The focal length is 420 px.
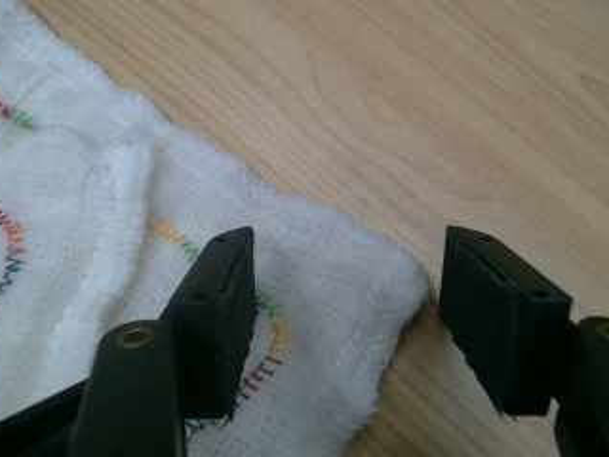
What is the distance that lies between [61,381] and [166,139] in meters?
0.072

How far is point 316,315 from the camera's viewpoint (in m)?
0.092

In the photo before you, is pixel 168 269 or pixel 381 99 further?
pixel 381 99

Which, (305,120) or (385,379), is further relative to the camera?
(305,120)

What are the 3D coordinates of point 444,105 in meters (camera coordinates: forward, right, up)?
(0.134, 0.046, 0.040)

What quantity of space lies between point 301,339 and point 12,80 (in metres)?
0.123

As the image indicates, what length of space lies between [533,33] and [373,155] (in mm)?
80

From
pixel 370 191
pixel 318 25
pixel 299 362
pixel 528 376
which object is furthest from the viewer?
pixel 318 25

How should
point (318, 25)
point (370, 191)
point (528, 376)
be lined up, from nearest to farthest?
1. point (528, 376)
2. point (370, 191)
3. point (318, 25)

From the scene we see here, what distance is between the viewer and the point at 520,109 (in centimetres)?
13.4

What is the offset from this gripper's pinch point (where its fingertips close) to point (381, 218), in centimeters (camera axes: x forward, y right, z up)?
(0.8, 1.1, 1.0)

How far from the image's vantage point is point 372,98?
135mm

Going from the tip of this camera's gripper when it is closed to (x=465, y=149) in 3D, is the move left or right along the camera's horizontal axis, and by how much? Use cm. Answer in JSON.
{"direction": "right", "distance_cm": 3.9}

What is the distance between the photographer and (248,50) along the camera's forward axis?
0.143 m

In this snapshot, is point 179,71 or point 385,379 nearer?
point 385,379

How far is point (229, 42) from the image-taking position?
0.144m

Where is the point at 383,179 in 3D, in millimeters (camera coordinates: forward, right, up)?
(125, 24, 15)

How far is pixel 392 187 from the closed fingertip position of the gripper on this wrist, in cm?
2.7

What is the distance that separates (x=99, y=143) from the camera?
120 mm

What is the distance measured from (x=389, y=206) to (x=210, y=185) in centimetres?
5.1

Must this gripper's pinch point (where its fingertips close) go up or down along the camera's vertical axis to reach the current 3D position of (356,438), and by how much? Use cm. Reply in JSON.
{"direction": "down", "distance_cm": 4.2}

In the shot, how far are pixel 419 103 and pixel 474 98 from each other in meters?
0.019

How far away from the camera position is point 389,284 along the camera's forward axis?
9.3 cm

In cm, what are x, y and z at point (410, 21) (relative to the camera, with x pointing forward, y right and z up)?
(14.8, 3.8, 7.5)

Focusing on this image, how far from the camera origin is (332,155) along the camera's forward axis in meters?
0.128

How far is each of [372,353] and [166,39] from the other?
124 millimetres

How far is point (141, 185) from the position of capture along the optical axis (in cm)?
10.9
